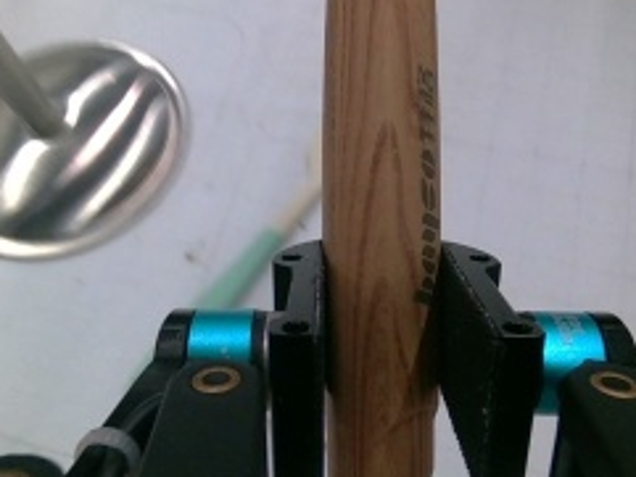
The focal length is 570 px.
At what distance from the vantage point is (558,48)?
33.2cm

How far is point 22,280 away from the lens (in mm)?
291

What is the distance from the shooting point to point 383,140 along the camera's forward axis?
85mm

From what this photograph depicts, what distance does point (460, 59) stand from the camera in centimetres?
33.4

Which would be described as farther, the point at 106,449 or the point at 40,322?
the point at 40,322

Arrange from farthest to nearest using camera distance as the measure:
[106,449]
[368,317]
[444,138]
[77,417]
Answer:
[444,138] → [77,417] → [368,317] → [106,449]

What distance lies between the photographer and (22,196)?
0.306 metres

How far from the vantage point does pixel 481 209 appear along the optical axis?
28.9 cm

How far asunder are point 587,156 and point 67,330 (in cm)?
27.7

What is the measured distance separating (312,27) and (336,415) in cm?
30.9

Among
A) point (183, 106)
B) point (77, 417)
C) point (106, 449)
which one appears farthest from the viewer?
point (183, 106)

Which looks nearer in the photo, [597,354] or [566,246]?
[597,354]

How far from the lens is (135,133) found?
319 mm

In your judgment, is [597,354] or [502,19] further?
[502,19]

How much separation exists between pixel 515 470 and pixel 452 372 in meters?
0.016

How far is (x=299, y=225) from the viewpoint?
29.2 cm

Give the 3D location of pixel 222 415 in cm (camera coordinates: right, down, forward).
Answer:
(-1.0, 1.9, 6.2)

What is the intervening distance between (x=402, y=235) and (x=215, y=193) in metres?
0.231

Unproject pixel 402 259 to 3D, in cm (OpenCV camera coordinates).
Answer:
(1.3, 0.3, 8.6)

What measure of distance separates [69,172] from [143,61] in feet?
0.277

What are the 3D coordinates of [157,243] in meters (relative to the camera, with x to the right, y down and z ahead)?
(-0.082, 0.003, 0.295)

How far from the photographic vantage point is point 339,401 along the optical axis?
8.7cm

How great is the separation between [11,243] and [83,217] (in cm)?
3.9
